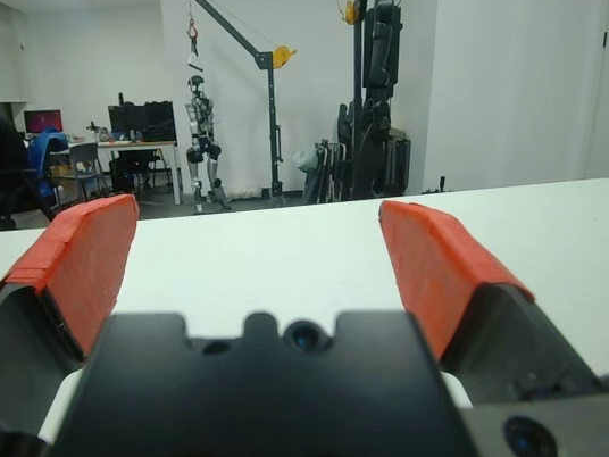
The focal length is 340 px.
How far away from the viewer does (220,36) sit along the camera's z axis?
7.354 feet

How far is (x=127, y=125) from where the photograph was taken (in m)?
2.685

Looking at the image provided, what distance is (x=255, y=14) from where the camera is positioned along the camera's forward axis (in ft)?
7.315

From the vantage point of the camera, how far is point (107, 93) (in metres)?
3.225

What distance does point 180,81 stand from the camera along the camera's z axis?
2.316 meters

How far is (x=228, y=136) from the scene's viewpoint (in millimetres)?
2458

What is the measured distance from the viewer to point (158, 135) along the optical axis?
2.710 m

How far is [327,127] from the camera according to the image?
248.4 centimetres

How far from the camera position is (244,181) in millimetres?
2572
